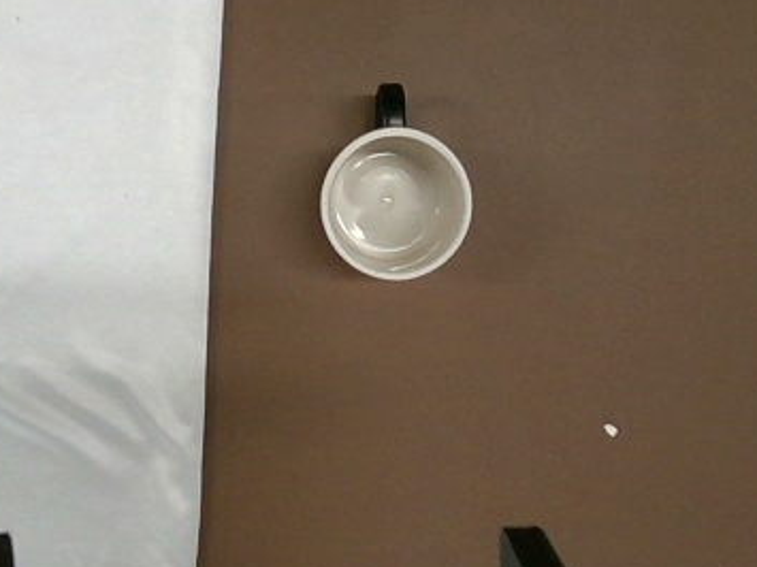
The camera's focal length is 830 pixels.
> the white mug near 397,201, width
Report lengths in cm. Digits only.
10.2
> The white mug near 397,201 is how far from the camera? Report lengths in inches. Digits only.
23.4
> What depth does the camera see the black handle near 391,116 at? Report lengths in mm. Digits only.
583
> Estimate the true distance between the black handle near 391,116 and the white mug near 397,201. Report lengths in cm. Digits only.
6.1
